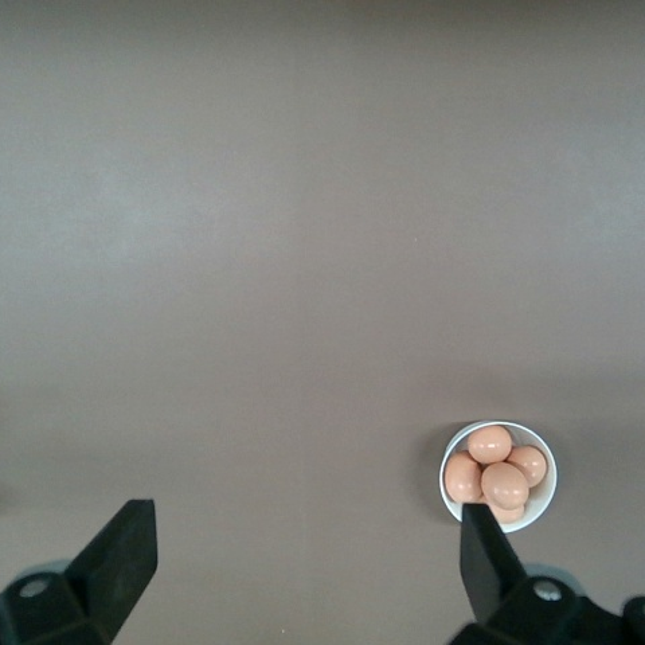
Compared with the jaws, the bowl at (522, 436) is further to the right in the image.
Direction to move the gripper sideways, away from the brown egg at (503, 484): left.
